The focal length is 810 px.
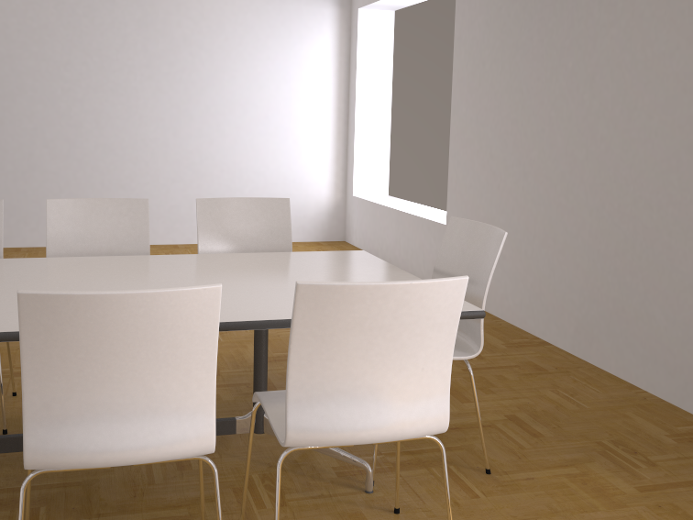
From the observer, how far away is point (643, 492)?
3.07 m

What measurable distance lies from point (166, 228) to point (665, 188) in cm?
544

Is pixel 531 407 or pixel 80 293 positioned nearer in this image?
pixel 80 293

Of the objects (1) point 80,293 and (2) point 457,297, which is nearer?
(1) point 80,293

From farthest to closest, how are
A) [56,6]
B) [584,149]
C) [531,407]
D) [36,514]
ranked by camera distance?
1. [56,6]
2. [584,149]
3. [531,407]
4. [36,514]

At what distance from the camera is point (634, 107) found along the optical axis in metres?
4.21

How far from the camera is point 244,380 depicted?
4.16 meters

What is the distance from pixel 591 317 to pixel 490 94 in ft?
5.98

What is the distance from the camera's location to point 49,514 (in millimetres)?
2723

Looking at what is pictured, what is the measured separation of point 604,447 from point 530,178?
215cm

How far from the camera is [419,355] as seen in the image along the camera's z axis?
7.32 ft

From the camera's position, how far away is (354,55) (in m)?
8.41

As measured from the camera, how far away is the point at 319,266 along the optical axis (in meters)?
3.38

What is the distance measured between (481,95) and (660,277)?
2.18 m

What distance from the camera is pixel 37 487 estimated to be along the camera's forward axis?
291cm

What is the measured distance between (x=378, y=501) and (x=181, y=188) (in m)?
5.84

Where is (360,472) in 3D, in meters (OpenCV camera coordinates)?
(0.05, 0.81, 3.14)

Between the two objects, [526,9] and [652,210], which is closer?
[652,210]

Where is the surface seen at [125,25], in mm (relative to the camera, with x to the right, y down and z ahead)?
(-2175, -2305, 7794)

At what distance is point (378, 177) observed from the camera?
864 cm

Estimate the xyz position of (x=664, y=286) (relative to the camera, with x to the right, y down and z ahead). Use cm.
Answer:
(155, 13, 406)

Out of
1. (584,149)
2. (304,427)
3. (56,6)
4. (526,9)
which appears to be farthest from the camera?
(56,6)

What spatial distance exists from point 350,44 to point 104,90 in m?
2.60
